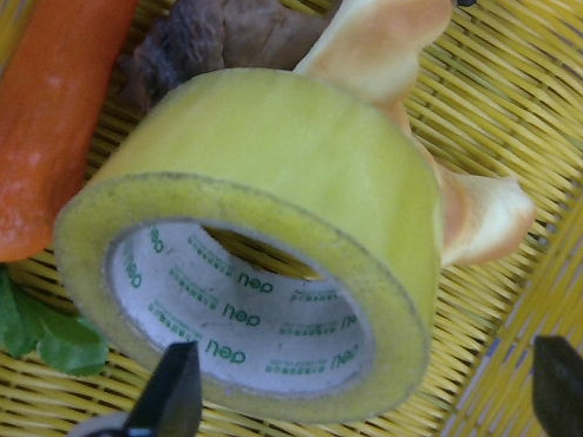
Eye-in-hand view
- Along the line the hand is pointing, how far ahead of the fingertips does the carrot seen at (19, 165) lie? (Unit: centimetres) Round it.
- about 2 centimeters
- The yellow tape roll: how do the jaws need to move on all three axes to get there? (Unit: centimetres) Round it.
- left by 3 centimeters, up by 4 centimeters, back by 3 centimeters
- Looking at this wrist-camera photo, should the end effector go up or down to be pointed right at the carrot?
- up
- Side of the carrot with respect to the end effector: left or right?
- left
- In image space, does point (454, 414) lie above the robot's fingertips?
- no
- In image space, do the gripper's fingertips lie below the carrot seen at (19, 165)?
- yes
